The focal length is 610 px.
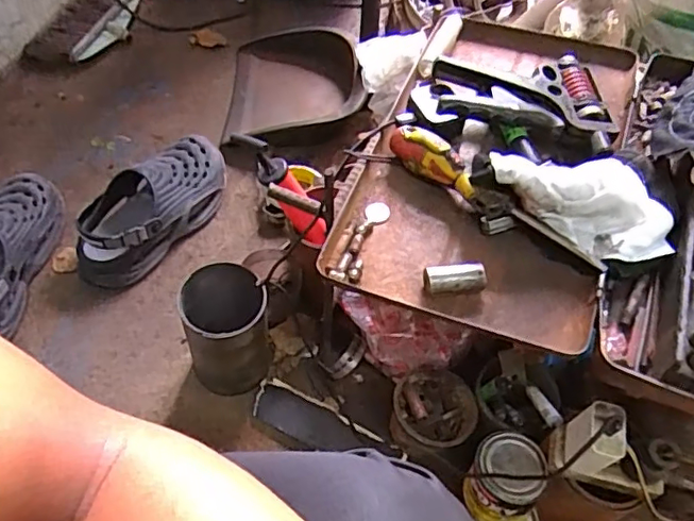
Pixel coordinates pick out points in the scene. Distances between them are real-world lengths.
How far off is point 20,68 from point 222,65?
363 mm

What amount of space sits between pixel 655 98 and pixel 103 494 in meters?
0.57

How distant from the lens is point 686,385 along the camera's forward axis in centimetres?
40.0

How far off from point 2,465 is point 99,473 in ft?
0.16

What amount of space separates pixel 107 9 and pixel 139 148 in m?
0.36

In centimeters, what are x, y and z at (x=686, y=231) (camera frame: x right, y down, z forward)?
(25.3, -2.2, 45.4)

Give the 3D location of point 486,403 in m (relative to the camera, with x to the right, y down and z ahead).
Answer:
(0.155, 0.160, 0.680)

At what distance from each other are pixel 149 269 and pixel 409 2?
0.51m

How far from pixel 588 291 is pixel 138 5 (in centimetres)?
109.7

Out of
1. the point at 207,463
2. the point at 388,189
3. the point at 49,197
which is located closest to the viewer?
the point at 207,463

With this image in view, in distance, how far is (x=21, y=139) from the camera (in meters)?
1.04

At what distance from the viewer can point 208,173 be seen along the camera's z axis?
933 millimetres

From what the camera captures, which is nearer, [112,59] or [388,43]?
[388,43]

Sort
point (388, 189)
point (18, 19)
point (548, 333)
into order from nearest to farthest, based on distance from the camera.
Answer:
point (548, 333)
point (388, 189)
point (18, 19)

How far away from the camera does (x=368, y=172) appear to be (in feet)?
1.73

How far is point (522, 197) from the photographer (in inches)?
18.16

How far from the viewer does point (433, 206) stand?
0.51 meters

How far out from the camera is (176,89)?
3.627 ft

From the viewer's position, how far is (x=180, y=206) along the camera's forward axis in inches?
34.32

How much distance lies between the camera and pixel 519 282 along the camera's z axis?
0.47 metres

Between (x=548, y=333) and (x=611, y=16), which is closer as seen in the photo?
(x=548, y=333)

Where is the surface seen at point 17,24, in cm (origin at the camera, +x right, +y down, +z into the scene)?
(-59.2, -42.3, 109.3)

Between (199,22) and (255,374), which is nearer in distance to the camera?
(255,374)
